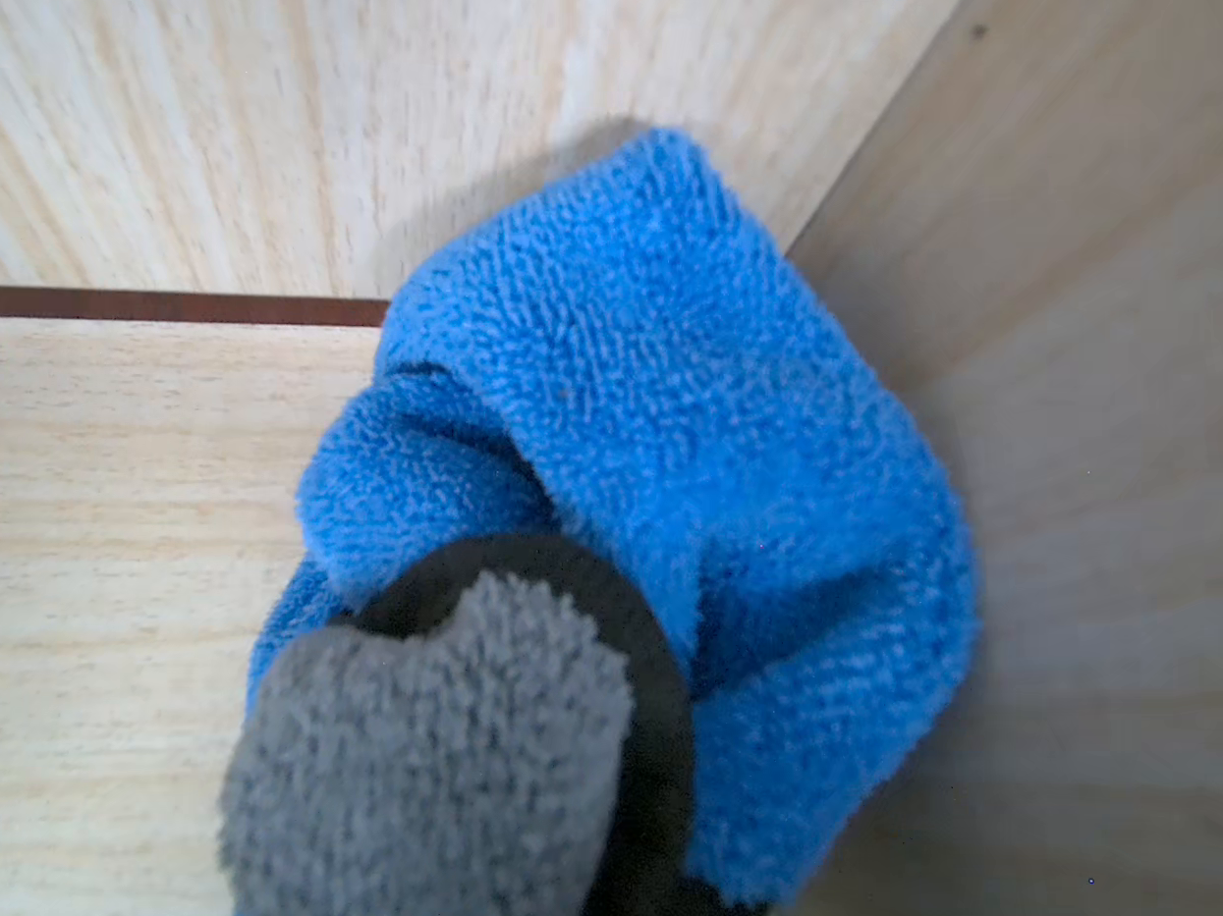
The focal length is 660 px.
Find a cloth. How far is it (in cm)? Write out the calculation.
Position in the image: (626, 393)
Opposite edges: (371, 385), (975, 626)
Span in the image = √((975 − 371)² + (626 − 385)²) = 650 px
Actual span ≈ 7.4 cm
Depth = focal length × actual span / span in the image = 660 × 7.4 / 650 = 7.5 cm
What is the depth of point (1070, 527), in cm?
6.4
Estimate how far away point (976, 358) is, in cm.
7.3
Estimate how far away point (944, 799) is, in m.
0.08
